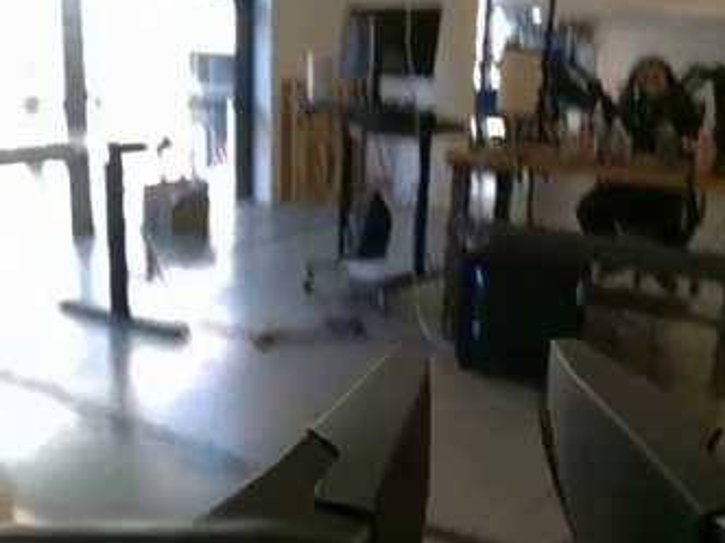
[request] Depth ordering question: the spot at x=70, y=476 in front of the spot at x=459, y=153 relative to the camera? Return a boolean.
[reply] true
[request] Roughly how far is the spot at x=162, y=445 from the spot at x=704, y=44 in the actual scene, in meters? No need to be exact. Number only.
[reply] 4.4
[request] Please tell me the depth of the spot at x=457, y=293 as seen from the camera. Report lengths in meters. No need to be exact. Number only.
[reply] 2.9
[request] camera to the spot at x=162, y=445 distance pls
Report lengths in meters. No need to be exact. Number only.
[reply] 2.2
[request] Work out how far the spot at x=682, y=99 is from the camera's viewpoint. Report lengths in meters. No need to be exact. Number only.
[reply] 3.2
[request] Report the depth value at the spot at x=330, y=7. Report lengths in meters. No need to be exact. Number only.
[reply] 5.3
